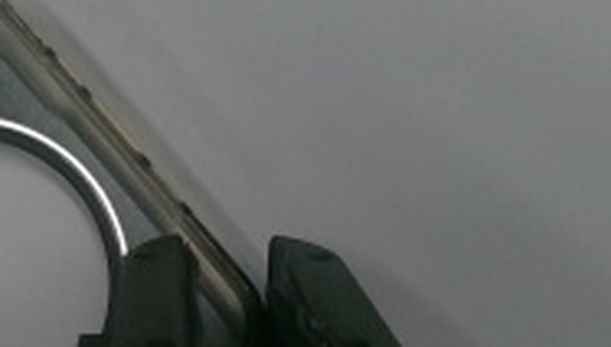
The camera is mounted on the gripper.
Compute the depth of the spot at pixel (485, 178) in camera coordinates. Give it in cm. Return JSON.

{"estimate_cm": 12.5}

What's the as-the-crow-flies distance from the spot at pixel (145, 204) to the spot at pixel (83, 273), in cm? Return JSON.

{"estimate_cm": 1.5}

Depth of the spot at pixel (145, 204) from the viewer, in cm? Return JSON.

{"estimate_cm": 11.6}

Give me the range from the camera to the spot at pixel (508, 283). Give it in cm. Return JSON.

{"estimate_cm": 12.1}

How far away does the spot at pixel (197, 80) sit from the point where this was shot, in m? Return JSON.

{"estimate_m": 0.123}

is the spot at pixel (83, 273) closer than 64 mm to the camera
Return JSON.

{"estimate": false}

